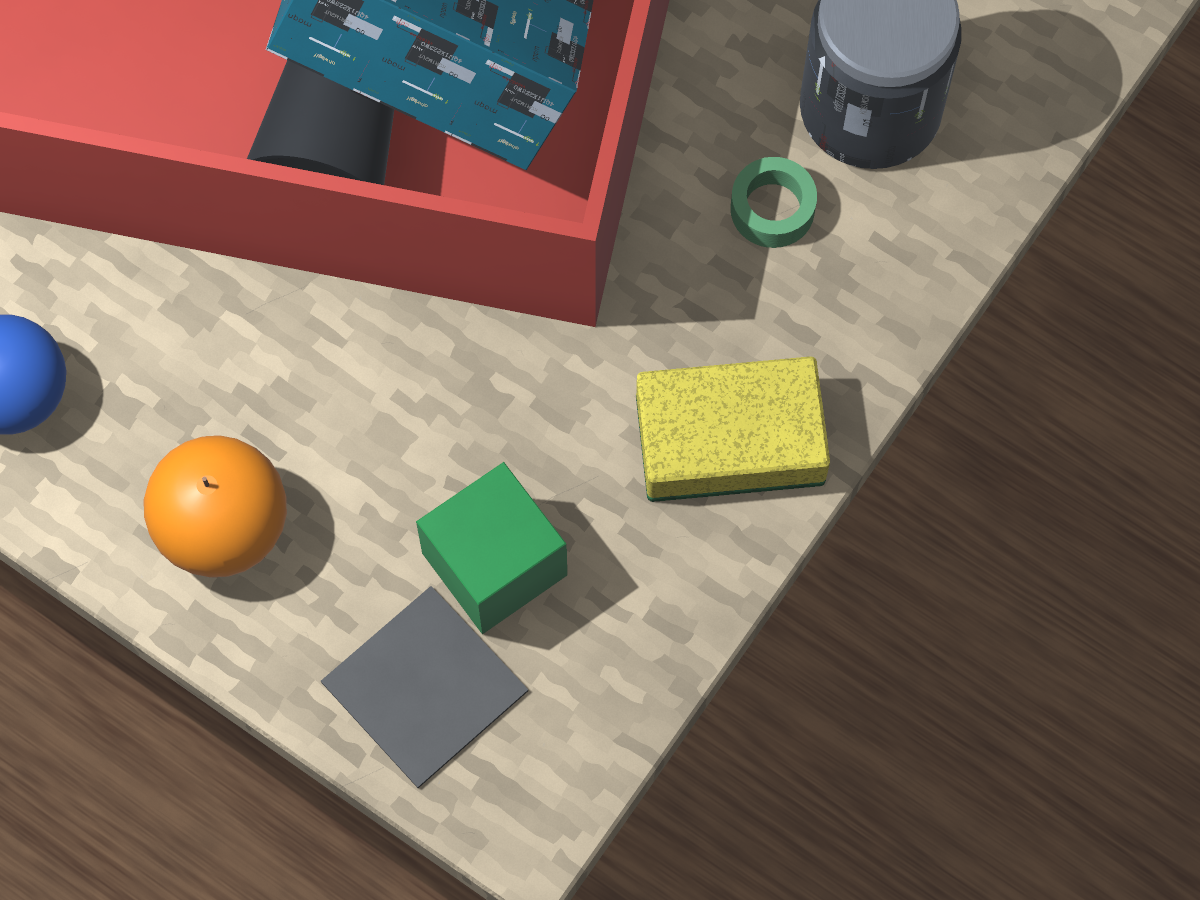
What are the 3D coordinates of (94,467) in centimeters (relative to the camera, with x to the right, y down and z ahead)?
(-28.3, 1.0, 157.6)

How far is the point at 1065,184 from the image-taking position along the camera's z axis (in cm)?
163.8

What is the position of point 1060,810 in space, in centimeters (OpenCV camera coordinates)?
(38.5, 30.1, 235.0)

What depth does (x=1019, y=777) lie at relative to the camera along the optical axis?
7.742 ft

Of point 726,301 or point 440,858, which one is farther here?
point 726,301

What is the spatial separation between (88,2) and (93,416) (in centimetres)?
26.3

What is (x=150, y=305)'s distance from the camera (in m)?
1.610

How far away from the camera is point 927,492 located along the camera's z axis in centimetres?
244.6

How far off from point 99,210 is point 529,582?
0.332 m

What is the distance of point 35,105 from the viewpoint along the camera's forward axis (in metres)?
1.650

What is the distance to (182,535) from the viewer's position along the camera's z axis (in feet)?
4.916

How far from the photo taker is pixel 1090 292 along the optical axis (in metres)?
2.511

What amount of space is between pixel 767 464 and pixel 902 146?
21.2 centimetres

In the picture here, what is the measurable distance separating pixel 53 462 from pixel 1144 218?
4.151ft

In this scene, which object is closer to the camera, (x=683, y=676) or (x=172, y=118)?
(x=683, y=676)

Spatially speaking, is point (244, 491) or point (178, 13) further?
point (178, 13)

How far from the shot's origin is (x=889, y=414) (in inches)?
62.51
